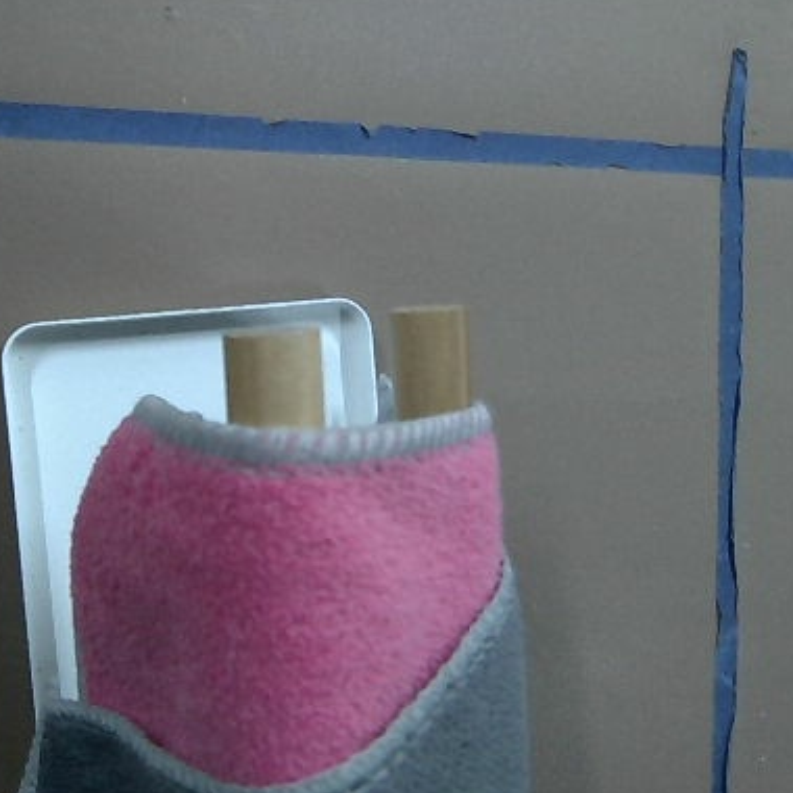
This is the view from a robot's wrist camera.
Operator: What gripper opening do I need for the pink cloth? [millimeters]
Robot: 51
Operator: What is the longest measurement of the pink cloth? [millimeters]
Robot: 71
